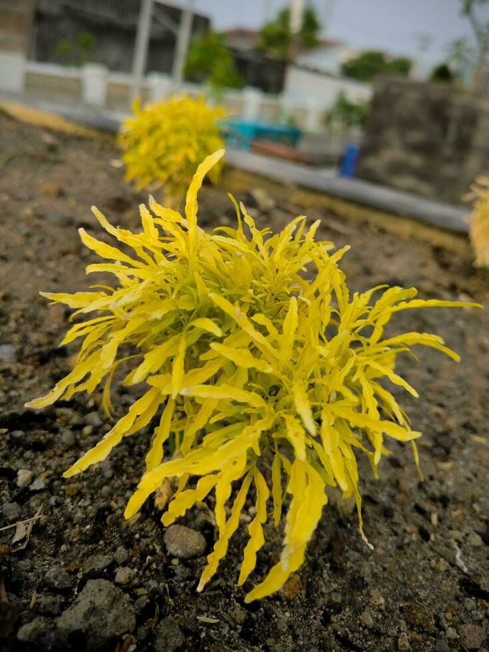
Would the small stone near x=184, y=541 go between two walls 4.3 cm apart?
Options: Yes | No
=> Yes
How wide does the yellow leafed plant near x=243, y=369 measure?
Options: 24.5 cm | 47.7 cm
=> 24.5 cm
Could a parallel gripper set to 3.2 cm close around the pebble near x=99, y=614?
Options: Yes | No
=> No
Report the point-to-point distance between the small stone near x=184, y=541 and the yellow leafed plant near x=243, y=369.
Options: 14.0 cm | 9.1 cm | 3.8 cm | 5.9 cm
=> 14.0 cm
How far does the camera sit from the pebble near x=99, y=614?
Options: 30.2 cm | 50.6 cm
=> 50.6 cm
